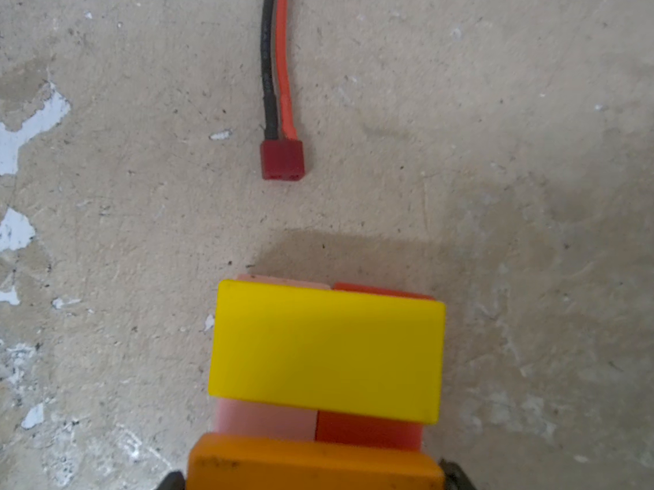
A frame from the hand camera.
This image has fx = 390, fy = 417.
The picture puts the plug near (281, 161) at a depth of 13 cm.
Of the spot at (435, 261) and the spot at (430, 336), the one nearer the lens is the spot at (430, 336).
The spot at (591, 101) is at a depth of 14 cm.
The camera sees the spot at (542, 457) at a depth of 12 cm.
